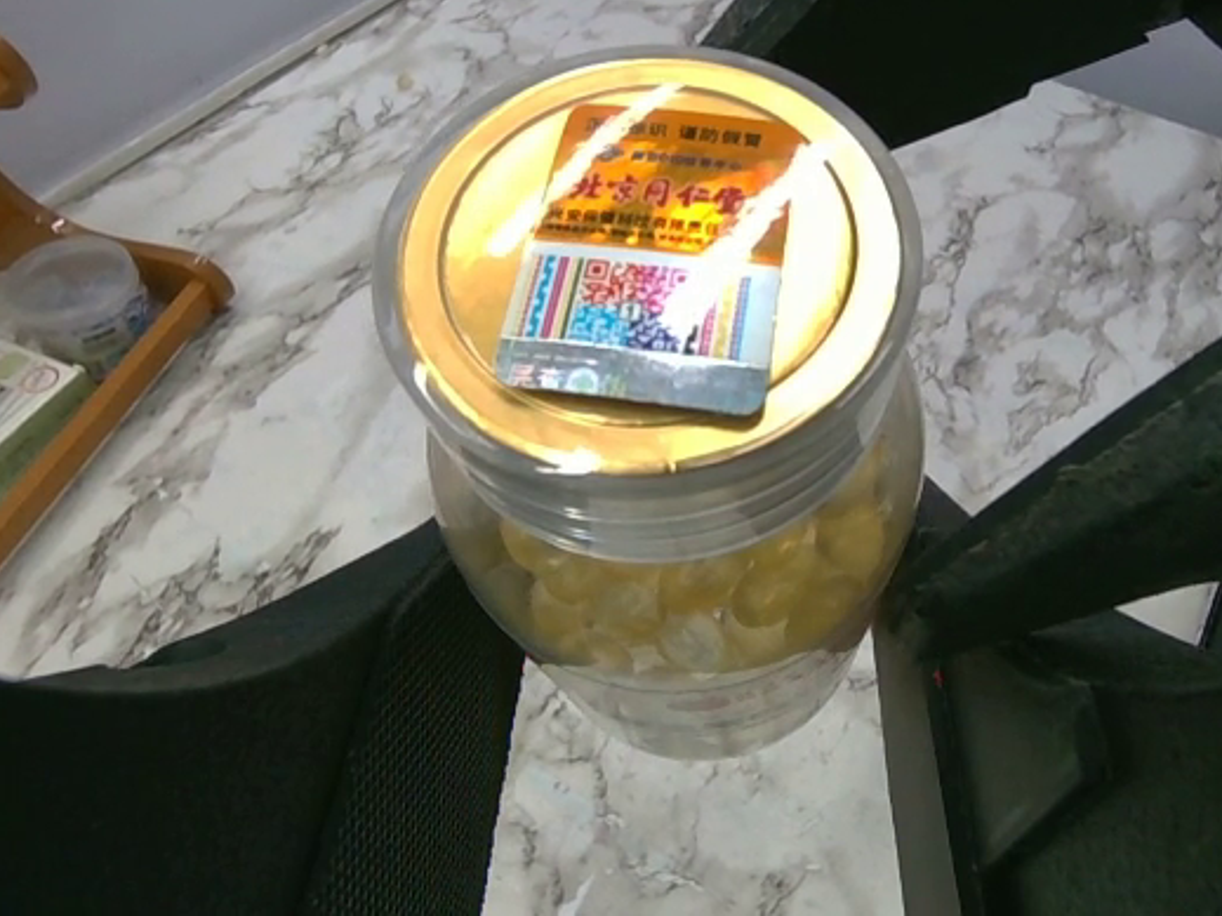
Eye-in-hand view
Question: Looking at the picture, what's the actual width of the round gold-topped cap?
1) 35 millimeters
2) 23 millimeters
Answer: 1) 35 millimeters

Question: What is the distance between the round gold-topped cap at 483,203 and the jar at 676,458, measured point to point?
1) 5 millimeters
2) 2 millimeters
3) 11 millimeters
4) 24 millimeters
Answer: 4) 24 millimeters

